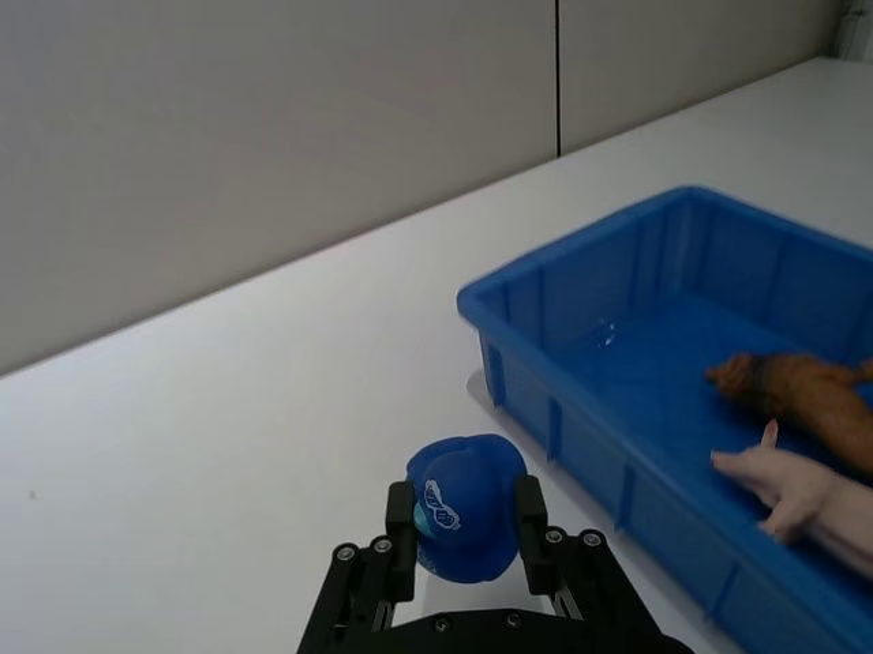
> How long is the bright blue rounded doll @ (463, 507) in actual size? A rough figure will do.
45 millimeters, roughly.
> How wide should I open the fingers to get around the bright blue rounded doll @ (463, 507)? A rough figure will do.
It's about 32 millimeters across.
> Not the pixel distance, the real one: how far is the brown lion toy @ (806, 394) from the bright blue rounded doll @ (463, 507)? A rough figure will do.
I'd say 173 millimeters.
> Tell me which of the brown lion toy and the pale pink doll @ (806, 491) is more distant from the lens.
Probably the brown lion toy.
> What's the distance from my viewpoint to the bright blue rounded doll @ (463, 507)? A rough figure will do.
162 millimeters or so.
